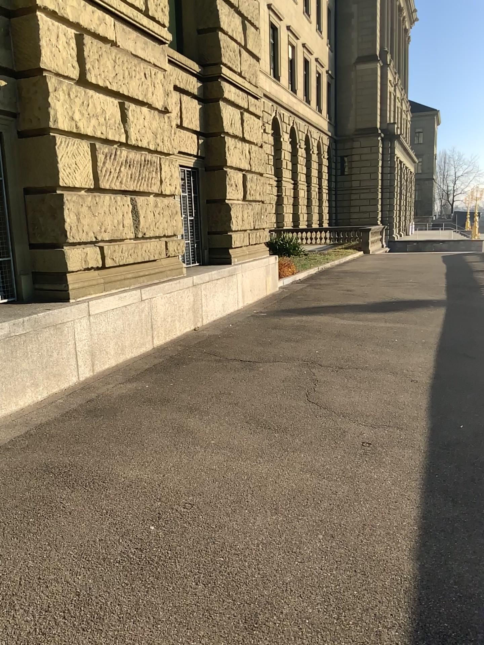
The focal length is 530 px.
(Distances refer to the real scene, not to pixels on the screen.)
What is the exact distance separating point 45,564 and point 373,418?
2.51 meters

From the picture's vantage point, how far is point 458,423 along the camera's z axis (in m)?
3.76

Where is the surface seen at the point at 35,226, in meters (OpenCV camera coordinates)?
(-1.89, -0.81, 4.91)

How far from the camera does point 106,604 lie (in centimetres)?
208

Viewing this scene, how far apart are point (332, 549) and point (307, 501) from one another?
0.42m

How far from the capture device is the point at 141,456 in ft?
11.0

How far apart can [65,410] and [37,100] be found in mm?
2750

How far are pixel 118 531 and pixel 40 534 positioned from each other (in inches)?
14.6

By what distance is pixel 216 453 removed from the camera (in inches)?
135

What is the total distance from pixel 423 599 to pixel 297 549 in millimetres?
567

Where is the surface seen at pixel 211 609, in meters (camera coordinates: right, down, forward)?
(-0.11, 1.15, 2.08)

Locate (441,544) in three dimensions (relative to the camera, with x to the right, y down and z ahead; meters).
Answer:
(0.93, 1.07, 2.49)

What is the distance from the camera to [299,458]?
3.35 meters

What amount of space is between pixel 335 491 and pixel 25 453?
1.95 meters

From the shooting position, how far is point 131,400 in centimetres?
440

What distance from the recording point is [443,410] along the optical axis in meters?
4.09

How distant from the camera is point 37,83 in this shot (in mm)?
4754

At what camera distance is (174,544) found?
246 cm
